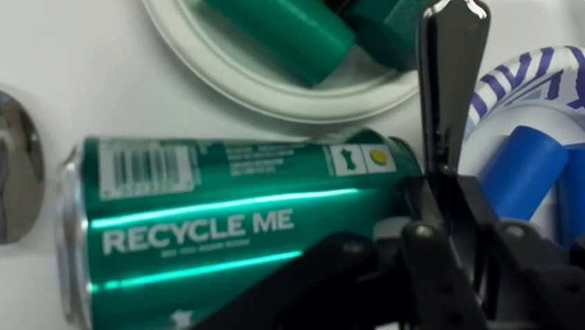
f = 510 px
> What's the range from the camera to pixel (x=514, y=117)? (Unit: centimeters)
From the viewpoint of this photo, pixel (x=514, y=117) is 25.3cm away.
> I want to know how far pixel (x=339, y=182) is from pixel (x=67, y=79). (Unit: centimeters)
The real-world distance between pixel (x=339, y=182) and pixel (x=67, y=79) is approximately 12.7cm.
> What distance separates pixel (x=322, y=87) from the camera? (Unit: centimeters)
Measured from the camera, pixel (x=322, y=87) is 22.6cm away.
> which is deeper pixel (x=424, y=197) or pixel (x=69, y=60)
Comparing how far pixel (x=424, y=197) and pixel (x=69, y=60) are from the camera, the farther is pixel (x=69, y=60).
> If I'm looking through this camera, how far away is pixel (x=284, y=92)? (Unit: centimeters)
Pixel (x=284, y=92) sits 21.9cm from the camera.
